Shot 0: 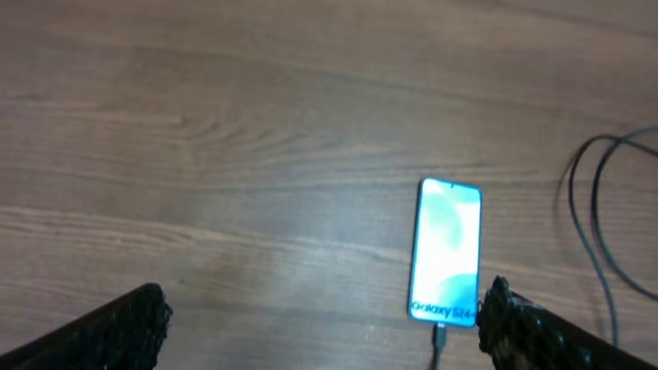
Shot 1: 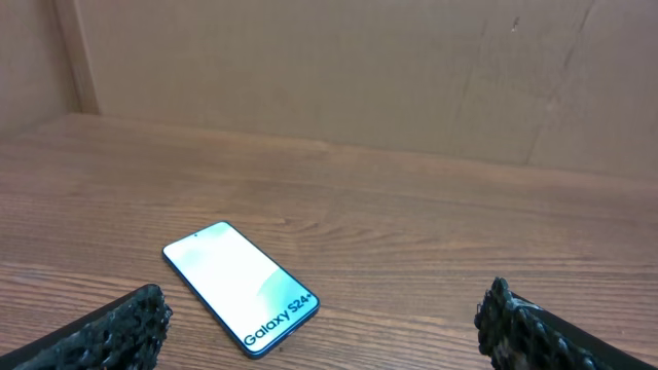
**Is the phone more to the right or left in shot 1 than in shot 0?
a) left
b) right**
a) left

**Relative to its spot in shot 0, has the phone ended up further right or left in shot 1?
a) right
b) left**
b) left

